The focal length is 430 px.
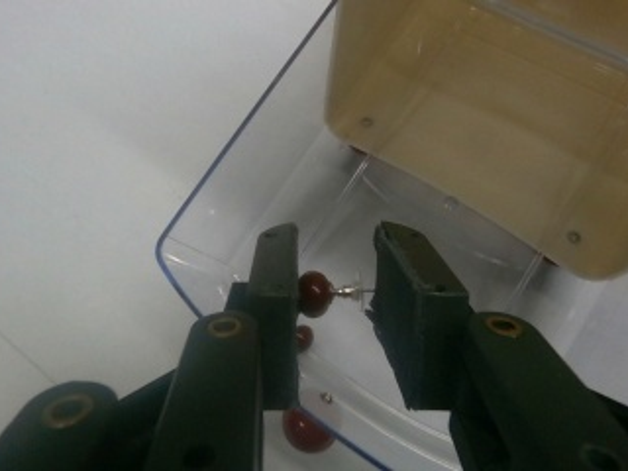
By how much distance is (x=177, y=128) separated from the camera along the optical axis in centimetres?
20.5

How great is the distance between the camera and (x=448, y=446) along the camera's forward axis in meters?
0.15

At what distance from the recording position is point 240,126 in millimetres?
207

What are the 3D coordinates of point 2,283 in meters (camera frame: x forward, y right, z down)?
(0.171, -0.129, 0.020)

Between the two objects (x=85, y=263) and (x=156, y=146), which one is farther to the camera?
(x=156, y=146)

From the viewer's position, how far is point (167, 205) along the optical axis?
18.8cm

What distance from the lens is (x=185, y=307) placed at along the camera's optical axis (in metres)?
0.17

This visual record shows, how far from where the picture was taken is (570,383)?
0.06 metres

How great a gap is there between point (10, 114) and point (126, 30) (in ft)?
0.25

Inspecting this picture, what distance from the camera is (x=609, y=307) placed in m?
0.18

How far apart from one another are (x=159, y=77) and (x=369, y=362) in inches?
6.84

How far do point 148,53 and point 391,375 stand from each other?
7.91 inches

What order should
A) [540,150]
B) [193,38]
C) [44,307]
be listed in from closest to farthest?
1. [44,307]
2. [540,150]
3. [193,38]

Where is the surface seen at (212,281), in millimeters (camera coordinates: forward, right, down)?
(174, -42, 19)

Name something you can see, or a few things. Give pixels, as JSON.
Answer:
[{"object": "clear plastic drawer", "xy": [209, 210]}, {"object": "small dark red knob", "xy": [314, 291]}]

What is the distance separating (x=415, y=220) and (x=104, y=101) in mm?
164

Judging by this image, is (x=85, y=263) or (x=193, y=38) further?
(x=193, y=38)

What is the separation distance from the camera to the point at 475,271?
7.11 inches
